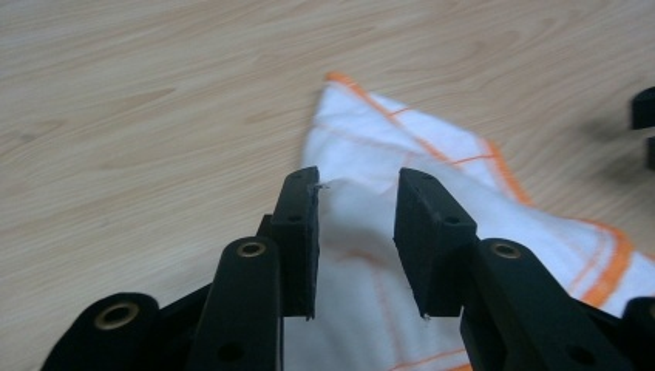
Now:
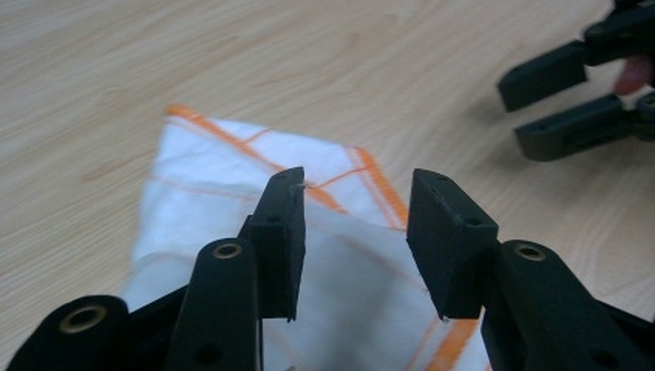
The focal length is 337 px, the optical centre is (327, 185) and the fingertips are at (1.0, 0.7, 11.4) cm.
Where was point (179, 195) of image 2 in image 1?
[345, 144]
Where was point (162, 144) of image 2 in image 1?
[324, 102]
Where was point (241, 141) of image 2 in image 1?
[389, 113]
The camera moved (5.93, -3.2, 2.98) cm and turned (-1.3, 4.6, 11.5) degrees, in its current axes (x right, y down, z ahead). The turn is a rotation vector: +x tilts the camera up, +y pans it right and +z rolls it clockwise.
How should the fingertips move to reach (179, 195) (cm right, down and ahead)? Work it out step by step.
Match in image 1: (345, 144)
Lens distortion: small
Without the rotation = (345, 144) rotated by (1.3, -4.6, -11.5) degrees = (309, 136)
Shift in x = 309 - 179 = 130 px
Pixels from centre = 309 - 327 = -18 px
Depth = (focal length * move right - pixels from centre * move ahead) / shift = (337 * 5.93 - (-18) * 2.98) / 130 = (1998.41 - (-53.64)) / 130 = 2052.05 / 130 = 15.8 cm
Right of the camera = (x - centre x) * depth / focal length = (179 - 327) * 15.8 / 337 = -6.9 cm
Down from the camera = (y - centre y) * depth / focal length = (195 - 185) * 15.8 / 337 = 0.5 cm
Offset = (right, down, depth) - fingertips = (-6.9, 0.5, 15.8) - (1.0, 0.7, 11.4) = (-7.9, -0.2, 4.4) cm
Would closing now pinch that exact spot? no
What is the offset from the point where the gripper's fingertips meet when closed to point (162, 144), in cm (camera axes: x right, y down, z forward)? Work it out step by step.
Match in image 1: (324, 102)
Lens distortion: small
Without the rotation = (324, 102) rotated by (1.3, -4.6, -11.5) degrees = (279, 98)
Shift in x = 279 - 162 = 117 px
Pixels from centre = 279 - 327 = -48 px
Depth = (focal length * move right - pixels from centre * move ahead) / shift = (337 * 5.93 - (-48) * 2.98) / 117 = (1998.41 - (-143.04)) / 117 = 2141.45 / 117 = 18.3 cm
Right of the camera = (x - centre x) * depth / focal length = (162 - 327) * 18.3 / 337 = -9.0 cm
Down from the camera = (y - centre y) * depth / focal length = (144 - 185) * 18.3 / 337 = -2.2 cm
Offset = (right, down, depth) - fingertips = (-9.0, -2.2, 18.3) - (1.0, 0.7, 11.4) = (-10.0, -2.9, 6.9) cm
Would closing now pinch that exact spot? no
